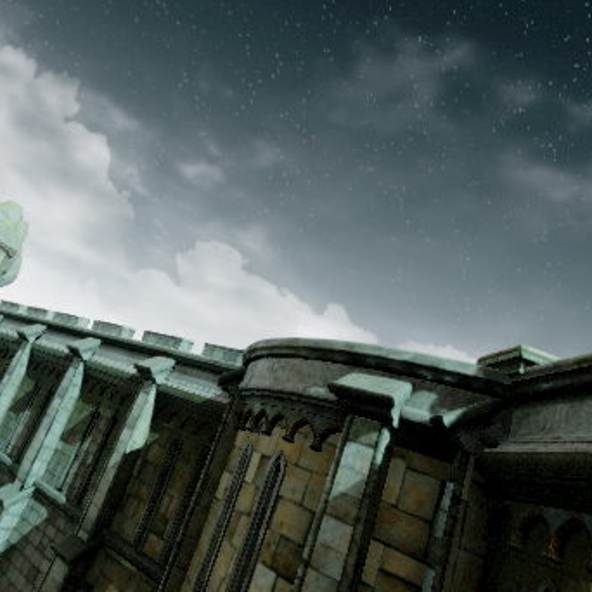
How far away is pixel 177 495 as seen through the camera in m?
12.5

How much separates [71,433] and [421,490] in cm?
1177

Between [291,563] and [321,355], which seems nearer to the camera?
[291,563]

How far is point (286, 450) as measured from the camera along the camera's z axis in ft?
27.1

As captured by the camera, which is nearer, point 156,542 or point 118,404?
point 156,542

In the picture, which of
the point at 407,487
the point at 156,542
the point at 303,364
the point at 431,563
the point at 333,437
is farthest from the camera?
the point at 156,542

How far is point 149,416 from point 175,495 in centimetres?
218

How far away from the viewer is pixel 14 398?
1807 centimetres

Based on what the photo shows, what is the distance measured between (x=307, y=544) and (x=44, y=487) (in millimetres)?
10842

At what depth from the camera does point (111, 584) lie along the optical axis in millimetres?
12301

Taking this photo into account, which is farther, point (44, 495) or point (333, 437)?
point (44, 495)

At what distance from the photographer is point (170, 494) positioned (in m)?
12.7

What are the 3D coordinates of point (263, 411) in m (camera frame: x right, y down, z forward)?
(-0.59, 1.79, 9.04)

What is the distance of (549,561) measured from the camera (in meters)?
5.52

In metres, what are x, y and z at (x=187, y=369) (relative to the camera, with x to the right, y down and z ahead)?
(-2.84, 1.82, 14.01)

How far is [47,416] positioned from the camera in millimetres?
15812

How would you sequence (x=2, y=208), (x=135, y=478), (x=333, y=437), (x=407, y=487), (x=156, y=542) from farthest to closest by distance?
(x=2, y=208)
(x=135, y=478)
(x=156, y=542)
(x=333, y=437)
(x=407, y=487)

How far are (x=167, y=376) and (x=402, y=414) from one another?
8532 mm

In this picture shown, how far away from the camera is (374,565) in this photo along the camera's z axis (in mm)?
6809

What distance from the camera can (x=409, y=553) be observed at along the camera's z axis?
6731mm

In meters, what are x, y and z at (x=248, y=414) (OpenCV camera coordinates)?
(-0.90, 1.99, 9.71)

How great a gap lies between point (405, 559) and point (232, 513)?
292 cm

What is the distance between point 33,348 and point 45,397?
2.17m
